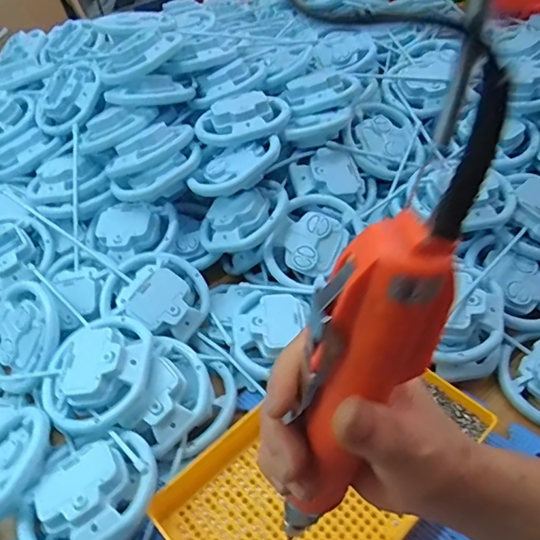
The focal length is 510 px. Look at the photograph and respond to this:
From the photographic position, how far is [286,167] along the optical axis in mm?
572

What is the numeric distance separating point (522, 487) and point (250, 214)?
0.35 metres

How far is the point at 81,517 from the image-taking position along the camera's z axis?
0.35 meters

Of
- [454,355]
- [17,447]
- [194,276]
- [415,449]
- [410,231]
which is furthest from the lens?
[194,276]

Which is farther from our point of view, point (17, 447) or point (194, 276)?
point (194, 276)

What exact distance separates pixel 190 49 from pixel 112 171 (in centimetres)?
18.5

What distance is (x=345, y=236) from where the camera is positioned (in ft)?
1.74

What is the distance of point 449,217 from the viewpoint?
0.17 meters

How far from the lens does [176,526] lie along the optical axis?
15.47 inches

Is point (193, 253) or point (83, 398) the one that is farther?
point (193, 253)

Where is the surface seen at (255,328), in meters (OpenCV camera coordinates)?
(-0.014, 0.055, 0.480)

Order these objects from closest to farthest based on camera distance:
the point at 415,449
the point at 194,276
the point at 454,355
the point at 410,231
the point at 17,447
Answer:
1. the point at 410,231
2. the point at 415,449
3. the point at 17,447
4. the point at 454,355
5. the point at 194,276

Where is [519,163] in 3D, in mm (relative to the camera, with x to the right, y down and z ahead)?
(291, -125, 590)

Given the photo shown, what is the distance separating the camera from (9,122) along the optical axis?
25.95 inches

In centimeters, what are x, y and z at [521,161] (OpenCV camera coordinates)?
(29.2, -12.6, 58.6)

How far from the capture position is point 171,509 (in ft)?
1.31

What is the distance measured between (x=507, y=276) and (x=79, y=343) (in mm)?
410

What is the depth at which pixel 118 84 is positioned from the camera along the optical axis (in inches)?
23.45

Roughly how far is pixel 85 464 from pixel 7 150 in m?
0.43

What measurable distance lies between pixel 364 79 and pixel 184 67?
226 millimetres

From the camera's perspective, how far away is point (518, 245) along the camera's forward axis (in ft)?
1.68

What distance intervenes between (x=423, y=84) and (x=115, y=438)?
531 millimetres

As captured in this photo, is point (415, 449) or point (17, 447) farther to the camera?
point (17, 447)
